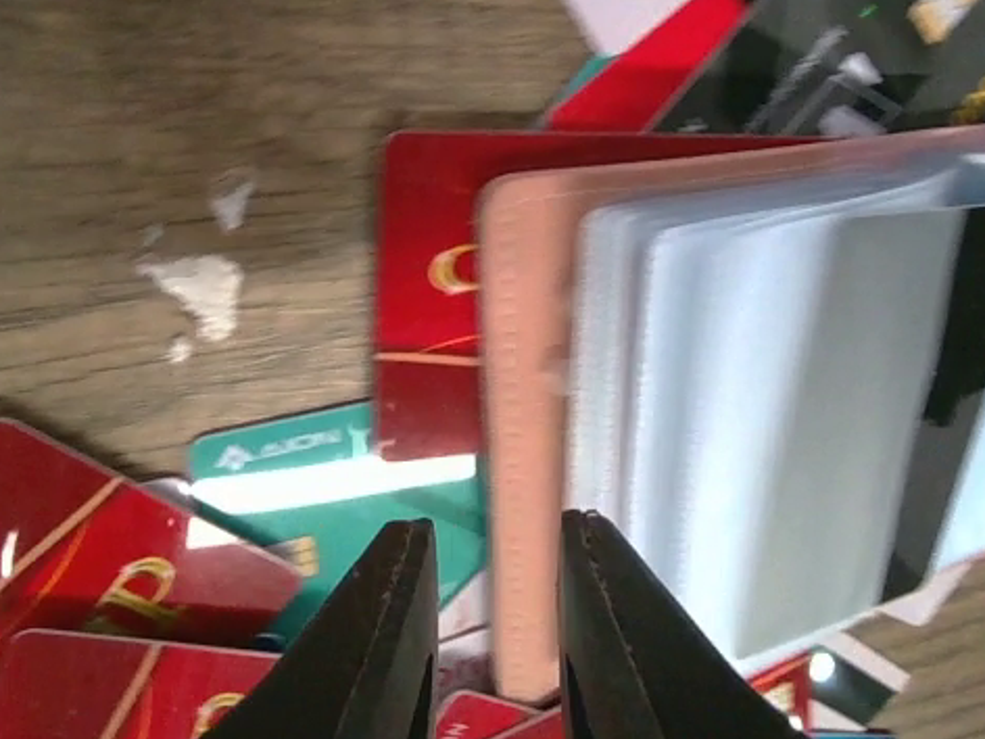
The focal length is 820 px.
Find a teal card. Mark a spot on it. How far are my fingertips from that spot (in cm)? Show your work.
Where the fingertips would meet: at (499, 566), depth ≈ 9.5 cm
Teal card: at (299, 481), depth ≈ 13.0 cm
Ahead = object depth − fingertip depth = 13.0 − 9.5 = 3.5 cm
Right of the fingertips ≈ -3.2 cm
Down from the fingertips ≈ -0.1 cm
Distance = √(ahead² + right² + down²) = √(3.5² + (-3.2)² + (-0.1)²) = 4.7 cm
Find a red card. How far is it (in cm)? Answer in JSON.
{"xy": [30, 537], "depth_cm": 11.6}
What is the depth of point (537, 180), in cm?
11.9
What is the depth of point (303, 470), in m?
0.129
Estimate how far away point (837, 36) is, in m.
0.134
